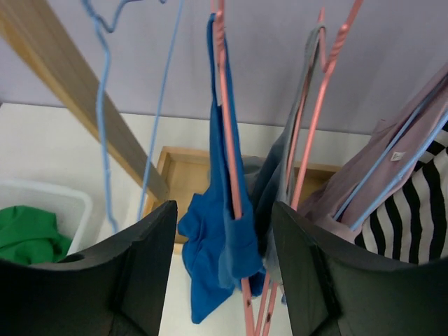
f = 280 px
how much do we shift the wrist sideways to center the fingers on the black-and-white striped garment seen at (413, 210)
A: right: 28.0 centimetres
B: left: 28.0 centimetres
A
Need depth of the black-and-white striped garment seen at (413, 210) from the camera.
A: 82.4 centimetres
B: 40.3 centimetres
B
